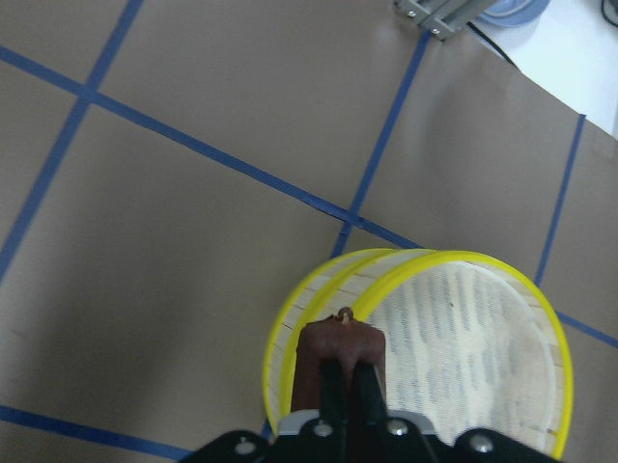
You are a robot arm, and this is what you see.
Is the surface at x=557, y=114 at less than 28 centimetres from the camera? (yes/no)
no
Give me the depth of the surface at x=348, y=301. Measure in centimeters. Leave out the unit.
30.5
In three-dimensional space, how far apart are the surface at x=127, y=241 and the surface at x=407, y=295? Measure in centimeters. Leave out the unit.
22.3
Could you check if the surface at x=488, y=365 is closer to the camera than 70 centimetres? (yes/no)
yes
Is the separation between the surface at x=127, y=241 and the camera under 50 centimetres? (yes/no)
yes
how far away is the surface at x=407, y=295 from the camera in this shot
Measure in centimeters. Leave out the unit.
34.3
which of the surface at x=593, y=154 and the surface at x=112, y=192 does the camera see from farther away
surface at x=593, y=154
